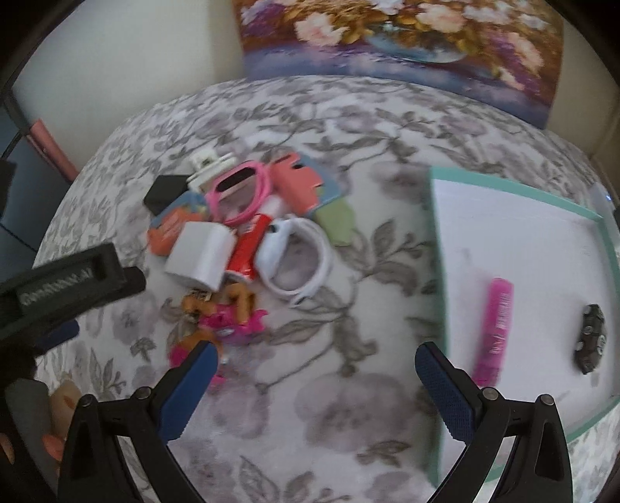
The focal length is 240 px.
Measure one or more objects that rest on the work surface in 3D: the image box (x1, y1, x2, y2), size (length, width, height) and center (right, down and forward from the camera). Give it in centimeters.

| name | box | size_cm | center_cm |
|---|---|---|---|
| pink toy figure | [198, 304, 268, 346] | [4.3, 2.5, 2.6] | [-5.1, 4.9, 14.8] |
| white power adapter | [165, 222, 236, 292] | [4.4, 4.0, 4.1] | [-7.5, 0.8, 16.5] |

